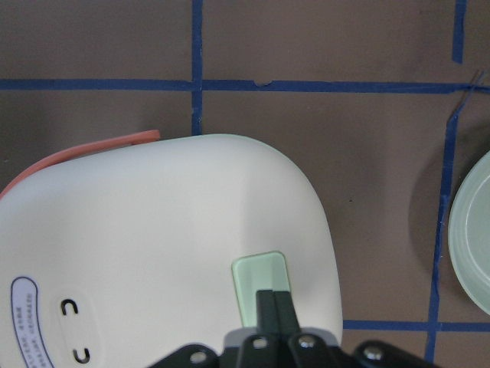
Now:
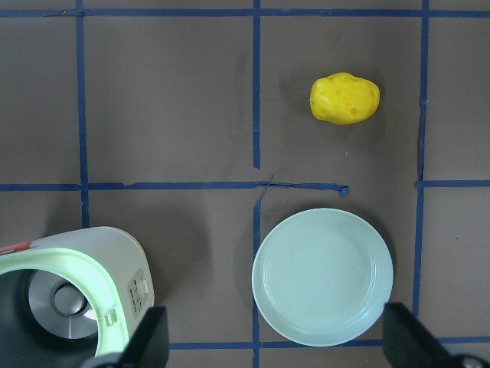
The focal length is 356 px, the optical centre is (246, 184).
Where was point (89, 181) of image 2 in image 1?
[204, 77]
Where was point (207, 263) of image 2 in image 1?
[371, 205]
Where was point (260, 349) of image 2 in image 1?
[438, 333]
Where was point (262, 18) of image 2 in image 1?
out of view
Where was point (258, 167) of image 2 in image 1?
[459, 61]
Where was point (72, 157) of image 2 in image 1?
[181, 39]
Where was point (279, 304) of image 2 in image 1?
[478, 269]
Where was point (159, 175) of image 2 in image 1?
[309, 70]
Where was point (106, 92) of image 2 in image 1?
out of view
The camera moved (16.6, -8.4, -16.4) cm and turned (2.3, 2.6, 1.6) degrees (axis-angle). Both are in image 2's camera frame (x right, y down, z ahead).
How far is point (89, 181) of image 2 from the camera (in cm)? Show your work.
Same point in image 1: (204, 77)
Lens distortion: small
Corrected for the turn = (204, 77) rotated by (-2.3, -2.6, -1.6) degrees = (185, 93)
Disparity in x = 185 - 89 = 96 px
Pixels from centre = 185 - 246 = -61 px
Depth = (focal length * move right - pixels from centre * move ahead) / disparity = (356 * 16.6 - (-61) * (-16.4)) / 96 = (5909.6 - 1000.4) / 96 = 4909.2 / 96 = 51.1 cm
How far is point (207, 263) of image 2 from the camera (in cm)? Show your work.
Same point in image 1: (371, 205)
Lens distortion: small
Corrected for the turn = (371, 205) rotated by (-2.3, -2.6, -1.6) degrees = (354, 216)
Disparity in x = 354 - 207 = 147 px
Pixels from centre = 354 - 246 = 108 px
Depth = (focal length * move right - pixels from centre * move ahead) / disparity = (356 * 16.6 - 108 * (-16.4)) / 147 = (5909.6 - (-1771.2)) / 147 = 7680.8 / 147 = 52.3 cm
